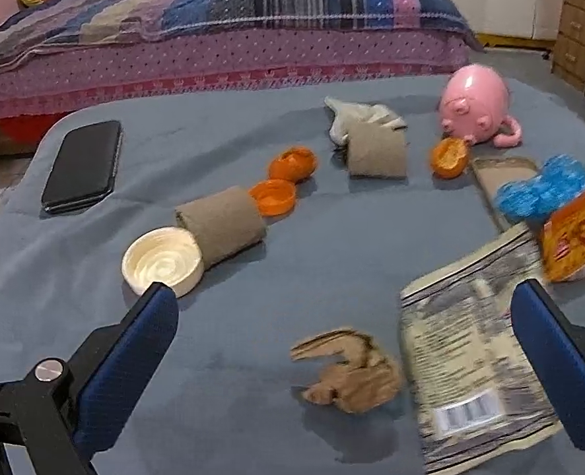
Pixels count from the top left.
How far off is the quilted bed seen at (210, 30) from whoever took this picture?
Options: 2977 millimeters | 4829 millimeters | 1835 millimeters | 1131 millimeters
1131 millimeters
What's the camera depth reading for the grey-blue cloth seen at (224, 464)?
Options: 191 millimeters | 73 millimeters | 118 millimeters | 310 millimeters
191 millimeters
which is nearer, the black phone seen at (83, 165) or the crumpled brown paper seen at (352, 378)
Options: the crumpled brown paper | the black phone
the crumpled brown paper
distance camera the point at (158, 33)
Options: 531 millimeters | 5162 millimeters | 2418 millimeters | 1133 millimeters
1133 millimeters
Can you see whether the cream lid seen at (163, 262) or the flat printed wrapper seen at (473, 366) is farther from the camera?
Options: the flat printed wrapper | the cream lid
the cream lid
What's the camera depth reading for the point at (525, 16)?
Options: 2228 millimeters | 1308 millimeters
2228 millimeters
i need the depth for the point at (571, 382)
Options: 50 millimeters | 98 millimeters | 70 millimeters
70 millimeters
